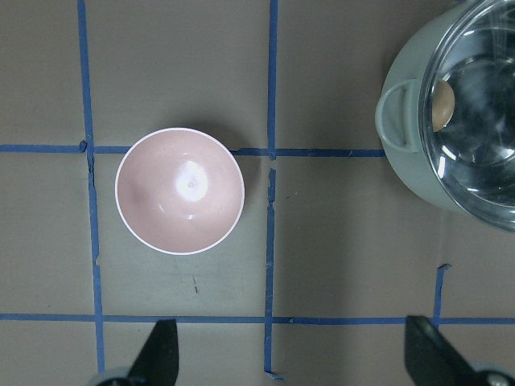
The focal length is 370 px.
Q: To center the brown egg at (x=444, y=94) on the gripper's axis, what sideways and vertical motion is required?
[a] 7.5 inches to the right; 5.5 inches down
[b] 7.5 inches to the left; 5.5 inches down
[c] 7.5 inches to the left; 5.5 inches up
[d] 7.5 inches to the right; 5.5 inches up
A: d
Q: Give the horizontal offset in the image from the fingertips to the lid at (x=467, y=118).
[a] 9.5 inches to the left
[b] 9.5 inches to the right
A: b
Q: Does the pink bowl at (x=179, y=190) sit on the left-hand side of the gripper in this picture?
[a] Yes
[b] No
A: a
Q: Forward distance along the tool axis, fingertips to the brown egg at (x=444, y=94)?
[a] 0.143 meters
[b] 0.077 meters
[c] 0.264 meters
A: c
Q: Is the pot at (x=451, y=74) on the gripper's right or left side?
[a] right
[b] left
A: a
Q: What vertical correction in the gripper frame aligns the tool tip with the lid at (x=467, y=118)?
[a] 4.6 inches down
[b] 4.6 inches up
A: b
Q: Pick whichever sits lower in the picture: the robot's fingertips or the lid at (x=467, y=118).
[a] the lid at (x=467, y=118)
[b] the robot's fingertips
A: b
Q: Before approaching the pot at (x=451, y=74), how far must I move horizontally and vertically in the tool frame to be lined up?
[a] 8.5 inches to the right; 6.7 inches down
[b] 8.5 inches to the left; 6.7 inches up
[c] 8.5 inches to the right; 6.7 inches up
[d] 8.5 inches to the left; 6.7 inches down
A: c
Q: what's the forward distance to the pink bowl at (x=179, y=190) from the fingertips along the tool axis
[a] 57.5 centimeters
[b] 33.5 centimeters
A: b
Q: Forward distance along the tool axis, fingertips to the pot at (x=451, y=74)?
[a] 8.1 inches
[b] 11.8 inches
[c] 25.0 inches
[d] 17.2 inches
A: b
